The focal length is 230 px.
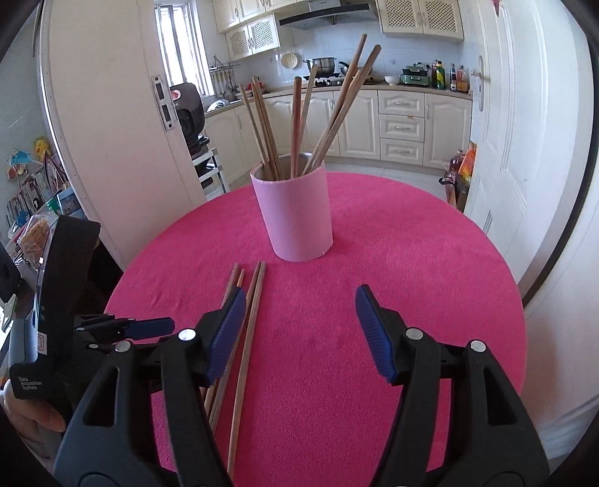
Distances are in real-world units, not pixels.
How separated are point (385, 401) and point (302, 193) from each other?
0.204 m

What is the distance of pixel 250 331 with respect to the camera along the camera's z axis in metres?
0.208

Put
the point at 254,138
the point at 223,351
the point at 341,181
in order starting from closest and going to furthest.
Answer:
1. the point at 223,351
2. the point at 341,181
3. the point at 254,138

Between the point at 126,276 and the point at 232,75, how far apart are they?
117.07 inches

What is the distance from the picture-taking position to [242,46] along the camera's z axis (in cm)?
206.5

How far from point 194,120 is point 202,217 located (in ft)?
2.231

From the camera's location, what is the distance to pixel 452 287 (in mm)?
206

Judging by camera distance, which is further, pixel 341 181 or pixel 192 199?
pixel 192 199

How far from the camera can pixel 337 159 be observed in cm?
226.1

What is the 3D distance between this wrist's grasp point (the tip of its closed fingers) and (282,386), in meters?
0.100

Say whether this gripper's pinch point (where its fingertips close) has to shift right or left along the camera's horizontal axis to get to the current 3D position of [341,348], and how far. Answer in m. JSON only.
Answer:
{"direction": "right", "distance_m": 0.035}

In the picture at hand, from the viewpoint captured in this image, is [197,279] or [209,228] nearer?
[197,279]

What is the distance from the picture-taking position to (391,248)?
27.1cm

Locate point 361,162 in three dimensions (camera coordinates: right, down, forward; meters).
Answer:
(0.589, -0.683, 2.149)

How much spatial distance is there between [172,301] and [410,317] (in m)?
0.276

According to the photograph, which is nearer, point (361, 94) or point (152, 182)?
point (152, 182)

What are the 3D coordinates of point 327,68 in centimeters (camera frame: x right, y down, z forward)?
(26.1, -164.0, 189.6)

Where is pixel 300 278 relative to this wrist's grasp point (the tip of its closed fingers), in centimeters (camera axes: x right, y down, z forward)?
(-0.1, 1.7, 12.9)

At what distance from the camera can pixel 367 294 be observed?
0.335 ft

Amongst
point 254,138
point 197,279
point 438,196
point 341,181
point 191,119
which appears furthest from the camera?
point 254,138

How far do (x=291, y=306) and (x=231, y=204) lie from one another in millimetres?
265

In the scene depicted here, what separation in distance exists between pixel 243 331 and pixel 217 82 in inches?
115.14

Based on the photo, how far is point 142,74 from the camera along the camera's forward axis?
325mm

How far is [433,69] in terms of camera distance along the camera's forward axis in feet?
4.648

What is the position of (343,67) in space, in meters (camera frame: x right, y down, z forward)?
(0.413, -1.581, 1.796)

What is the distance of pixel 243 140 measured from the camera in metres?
2.118

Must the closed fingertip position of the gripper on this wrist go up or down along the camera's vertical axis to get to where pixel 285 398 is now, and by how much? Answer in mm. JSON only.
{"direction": "down", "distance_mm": 100}
